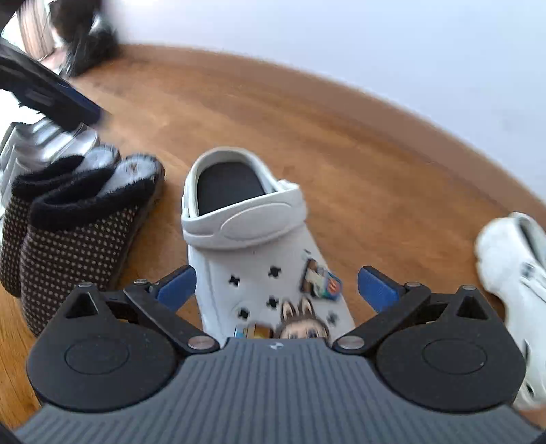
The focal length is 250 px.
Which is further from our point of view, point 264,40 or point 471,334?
point 264,40

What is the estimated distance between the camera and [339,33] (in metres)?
0.297

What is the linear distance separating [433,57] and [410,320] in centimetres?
34.7

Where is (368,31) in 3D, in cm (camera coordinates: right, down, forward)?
(13.0, -28.0, 26.9)

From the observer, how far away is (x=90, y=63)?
0.609 metres

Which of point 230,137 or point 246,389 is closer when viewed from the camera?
point 246,389

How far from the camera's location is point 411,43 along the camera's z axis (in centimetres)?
24.3

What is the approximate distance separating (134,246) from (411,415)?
0.255m

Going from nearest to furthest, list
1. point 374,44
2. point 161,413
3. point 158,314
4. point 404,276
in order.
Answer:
1. point 161,413
2. point 158,314
3. point 404,276
4. point 374,44

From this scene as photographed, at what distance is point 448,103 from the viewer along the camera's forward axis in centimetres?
26.4

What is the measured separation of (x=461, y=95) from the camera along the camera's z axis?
24.3cm

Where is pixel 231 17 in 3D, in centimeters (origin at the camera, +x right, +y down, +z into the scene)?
(-9.3, -41.5, 37.5)

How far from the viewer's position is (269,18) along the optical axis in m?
0.339

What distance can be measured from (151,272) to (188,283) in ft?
0.370

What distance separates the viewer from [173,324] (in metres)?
0.068

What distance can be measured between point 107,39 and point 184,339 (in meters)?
1.080

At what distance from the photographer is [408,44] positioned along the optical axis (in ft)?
0.809

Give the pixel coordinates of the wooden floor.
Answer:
(341, 153)
